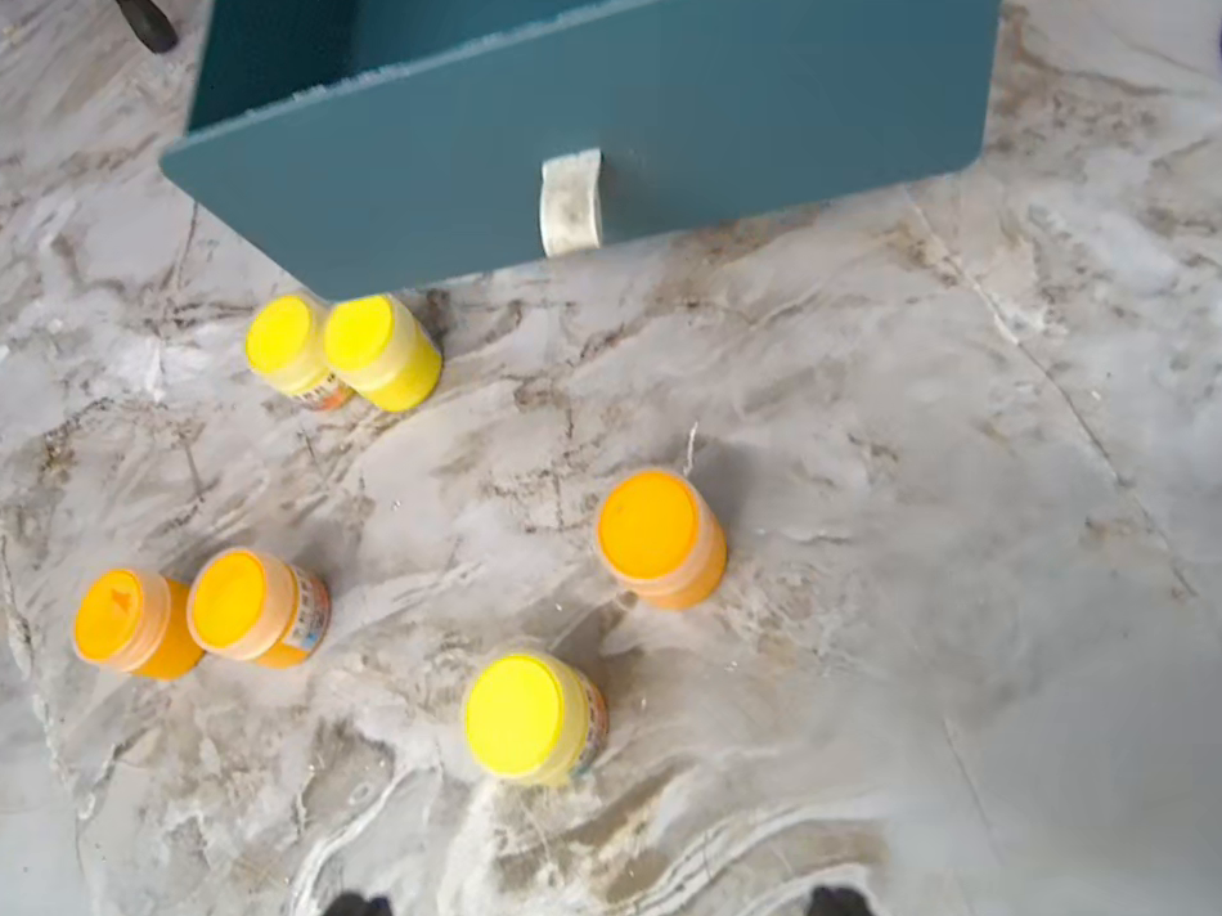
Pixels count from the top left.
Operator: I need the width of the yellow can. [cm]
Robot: 4.0 centimetres.
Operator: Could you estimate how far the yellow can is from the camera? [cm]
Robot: 23.8 centimetres.
